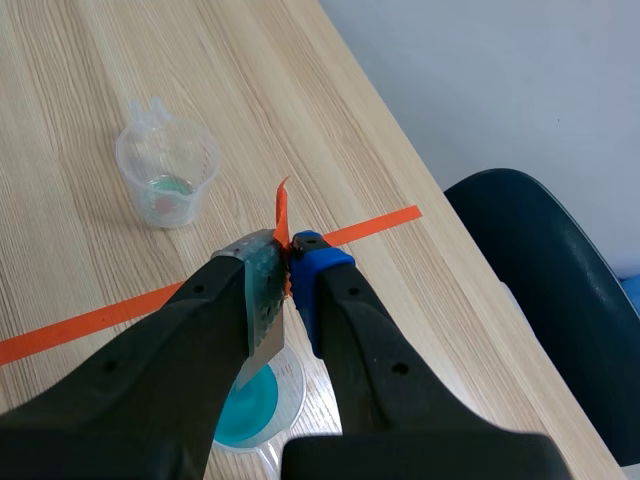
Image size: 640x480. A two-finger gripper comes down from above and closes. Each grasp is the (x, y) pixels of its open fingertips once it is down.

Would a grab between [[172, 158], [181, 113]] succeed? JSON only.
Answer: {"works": true}

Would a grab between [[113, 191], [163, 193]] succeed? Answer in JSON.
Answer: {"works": false, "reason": "slips"}

